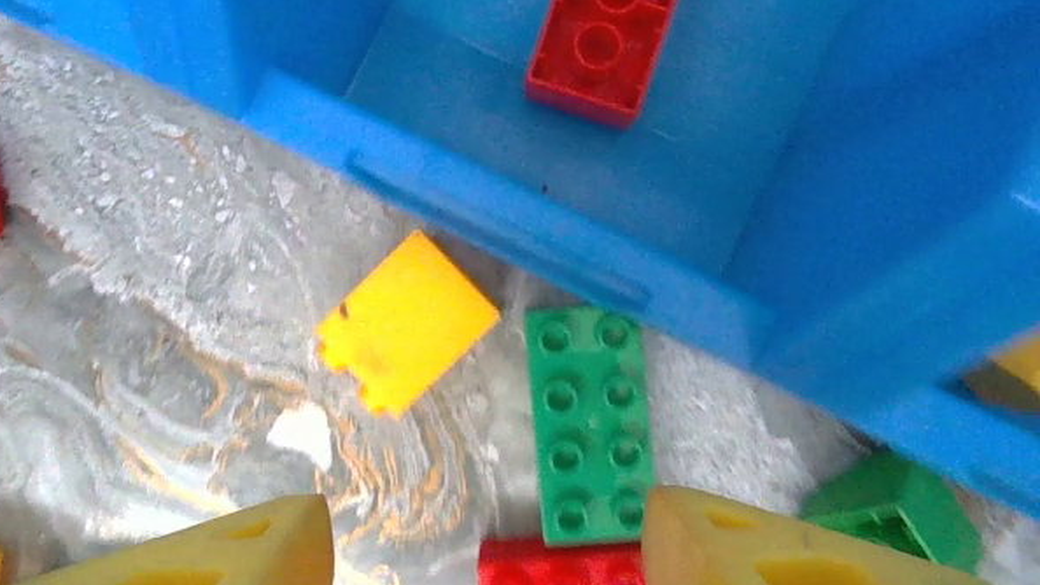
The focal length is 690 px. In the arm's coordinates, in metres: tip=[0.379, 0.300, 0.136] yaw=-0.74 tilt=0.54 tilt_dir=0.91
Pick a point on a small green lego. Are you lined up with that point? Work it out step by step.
Small green lego: at (890, 501)
Where the gripper would land: (506, 417)
Offset right in the picture: about 0.099 m
Offset up in the picture: about -0.021 m
Picture right, in the arm's axes = (cos(yaw), sin(yaw)) = (cos(-0.74), sin(-0.74)) = (0.738, -0.674)
Picture up, in the arm's axes = (-sin(yaw), cos(yaw)) = (0.674, 0.738)
Move = offset right * picture right + offset up * picture up = 0.099 * (0.738, -0.674) + (-0.021) * (0.674, 0.738) = (0.059, -0.082) m
Goal = tip + move = (0.379, 0.300) + (0.059, -0.082) = (0.438, 0.218) m
Distance to move = sqrt(0.059^2 + (-0.082)^2) = 0.101 m
Lined up (within 0.02 m)? 0.101 >= 0.02, so no
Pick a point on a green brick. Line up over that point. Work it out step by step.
Green brick: at (582, 351)
Where the gripper would land: (506, 417)
Offset right in the picture: about 0.021 m
Offset up in the picture: about 0.020 m
Picture right, in the arm's axes = (cos(yaw), sin(yaw)) = (cos(-0.74), sin(-0.74)) = (0.738, -0.674)
Picture up, in the arm's axes = (-sin(yaw), cos(yaw)) = (0.674, 0.738)
Move = offset right * picture right + offset up * picture up = 0.021 * (0.738, -0.674) + 0.020 * (0.674, 0.738) = (0.029, 0.001) m
Goal = tip + move = (0.379, 0.300) + (0.029, 0.001) = (0.408, 0.301) m
Distance to move = sqrt(0.029^2 + 0.001^2) = 0.029 m
Lined up before the move (within 0.02 m)? 0.029 >= 0.02, so no
